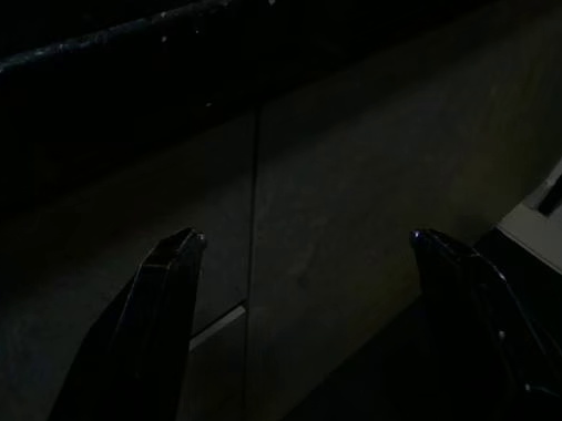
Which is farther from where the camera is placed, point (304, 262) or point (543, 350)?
point (304, 262)

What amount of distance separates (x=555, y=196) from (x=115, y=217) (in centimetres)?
116.6

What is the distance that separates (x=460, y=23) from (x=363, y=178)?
0.394ft

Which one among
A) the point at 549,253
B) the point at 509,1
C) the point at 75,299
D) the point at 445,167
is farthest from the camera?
the point at 549,253

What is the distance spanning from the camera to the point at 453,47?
0.972 feet

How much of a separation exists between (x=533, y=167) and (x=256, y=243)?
30.14 inches

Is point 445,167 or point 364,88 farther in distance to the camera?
point 445,167

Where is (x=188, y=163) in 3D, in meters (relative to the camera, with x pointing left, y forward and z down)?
(0.039, 0.190, -0.020)

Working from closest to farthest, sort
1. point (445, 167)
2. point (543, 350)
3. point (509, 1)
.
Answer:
point (543, 350) → point (509, 1) → point (445, 167)

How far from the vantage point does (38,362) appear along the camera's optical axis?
21.0 cm

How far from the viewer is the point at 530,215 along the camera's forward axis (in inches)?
44.31

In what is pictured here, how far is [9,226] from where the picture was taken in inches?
5.87

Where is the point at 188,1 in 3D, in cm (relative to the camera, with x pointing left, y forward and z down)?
(2.8, 13.3, -6.3)

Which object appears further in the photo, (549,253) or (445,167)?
(549,253)

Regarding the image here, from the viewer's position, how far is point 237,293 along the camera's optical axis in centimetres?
30.6

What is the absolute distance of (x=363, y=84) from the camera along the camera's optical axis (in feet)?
0.808

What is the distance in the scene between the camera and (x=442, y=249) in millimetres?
97

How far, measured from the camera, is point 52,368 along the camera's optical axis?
22.0 centimetres

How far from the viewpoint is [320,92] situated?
0.731 ft

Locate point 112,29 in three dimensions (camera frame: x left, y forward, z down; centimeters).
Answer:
(4.7, 12.2, -5.0)

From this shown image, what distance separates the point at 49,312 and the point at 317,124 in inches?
6.13

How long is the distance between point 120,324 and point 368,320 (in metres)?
0.666

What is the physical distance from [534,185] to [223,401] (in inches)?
35.43
